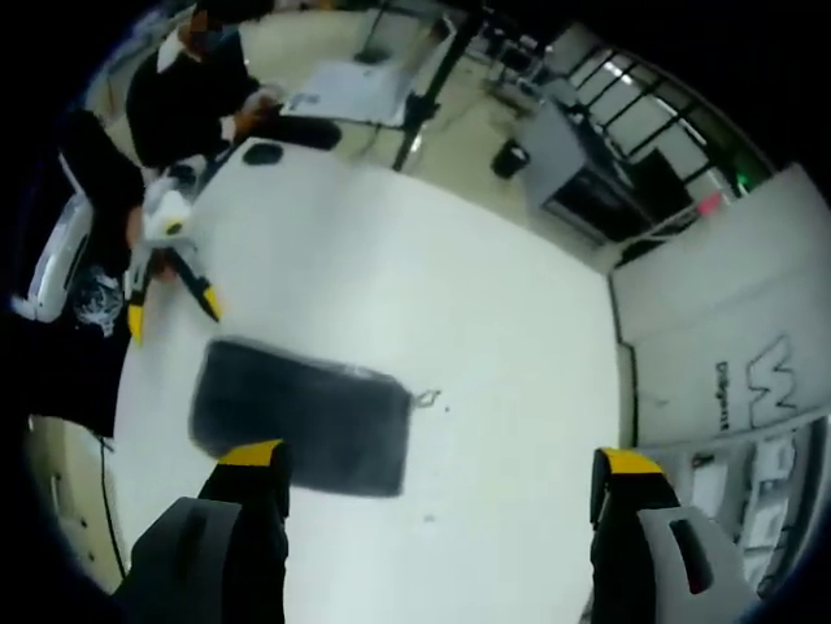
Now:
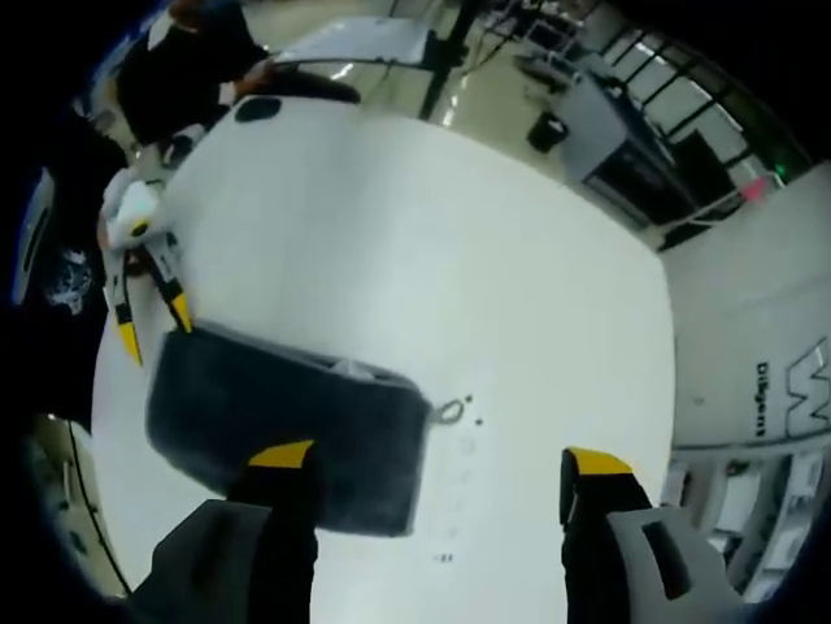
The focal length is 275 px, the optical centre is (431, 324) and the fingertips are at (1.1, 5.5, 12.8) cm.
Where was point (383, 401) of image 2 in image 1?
[379, 392]
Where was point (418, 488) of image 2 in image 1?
[406, 455]
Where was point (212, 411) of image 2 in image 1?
[244, 406]
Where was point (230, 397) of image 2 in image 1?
[260, 393]
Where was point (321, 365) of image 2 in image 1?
[333, 368]
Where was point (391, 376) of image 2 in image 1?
[382, 375]
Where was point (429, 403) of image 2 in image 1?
[410, 393]
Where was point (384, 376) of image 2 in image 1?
[379, 375]
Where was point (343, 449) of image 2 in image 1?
[350, 427]
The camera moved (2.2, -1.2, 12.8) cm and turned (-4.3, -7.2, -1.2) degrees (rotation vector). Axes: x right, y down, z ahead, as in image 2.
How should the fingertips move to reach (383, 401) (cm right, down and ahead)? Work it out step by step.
In image 1: (379, 392)
Lens distortion: small
Corrected for the turn = (379, 392) rotated by (4.3, 7.2, 1.2) degrees = (414, 369)
Disparity in y = 369 - 401 = -32 px
Pixels from centre = 369 - 324 = 45 px
Depth = (focal length × move down - pixels from centre × move ahead) / disparity = (275 × (-1.2) - 45 × 12.8) / (-32) = (-330 - 576) / (-32) = -906 / (-32) = 28.3 cm
Right of the camera ≈ -5.2 cm
Down from the camera ≈ 8.2 cm
From the fingertips = (right, down, depth) - fingertips = (-5.2, 8.2, 28.3) - (1.1, 5.5, 12.8) = (-6.3, 2.7, 15.5) cm
Between the fingers? no
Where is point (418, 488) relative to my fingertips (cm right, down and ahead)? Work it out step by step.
In image 1: (406, 455)
Lens distortion: too large to triangulate
Depth ≈ 27.2 cm
Right of the camera ≈ -1.5 cm
Down from the camera ≈ 18.5 cm
From the fingertips = (right, down, depth) - fingertips = (-1.5, 18.5, 27.2) - (1.1, 5.5, 12.8) = (-2.6, 13.0, 14.4) cm
Between the fingers? no
